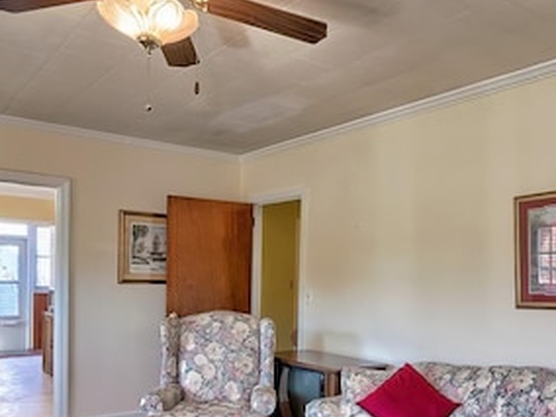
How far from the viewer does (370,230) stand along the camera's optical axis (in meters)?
4.39

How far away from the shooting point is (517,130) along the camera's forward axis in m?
3.39

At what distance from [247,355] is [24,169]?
2415 millimetres

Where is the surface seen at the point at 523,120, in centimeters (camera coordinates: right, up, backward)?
(145, 51, -336)

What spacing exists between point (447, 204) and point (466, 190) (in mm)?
175

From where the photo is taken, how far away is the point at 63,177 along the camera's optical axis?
206 inches

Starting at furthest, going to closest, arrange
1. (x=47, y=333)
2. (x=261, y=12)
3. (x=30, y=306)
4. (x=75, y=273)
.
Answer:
1. (x=30, y=306)
2. (x=47, y=333)
3. (x=75, y=273)
4. (x=261, y=12)

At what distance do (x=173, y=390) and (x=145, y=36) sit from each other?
8.35 ft

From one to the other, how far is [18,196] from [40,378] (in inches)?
123

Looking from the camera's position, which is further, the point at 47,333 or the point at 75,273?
the point at 47,333

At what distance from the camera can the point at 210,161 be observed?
19.4ft

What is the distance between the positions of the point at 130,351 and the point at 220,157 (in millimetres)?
2039

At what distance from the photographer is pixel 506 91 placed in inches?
137

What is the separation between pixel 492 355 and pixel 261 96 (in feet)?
7.50

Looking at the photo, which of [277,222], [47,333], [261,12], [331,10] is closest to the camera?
[261,12]

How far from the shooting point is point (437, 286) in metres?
3.75

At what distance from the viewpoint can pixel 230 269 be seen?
5.61 meters

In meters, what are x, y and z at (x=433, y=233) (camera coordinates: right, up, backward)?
(1.06, -0.18, -3.84)

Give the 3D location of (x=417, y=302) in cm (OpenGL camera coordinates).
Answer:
(98, -65, -389)

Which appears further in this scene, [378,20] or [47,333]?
[47,333]

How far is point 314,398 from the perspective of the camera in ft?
13.1

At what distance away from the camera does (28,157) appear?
5.13 metres

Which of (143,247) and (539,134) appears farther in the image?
(143,247)
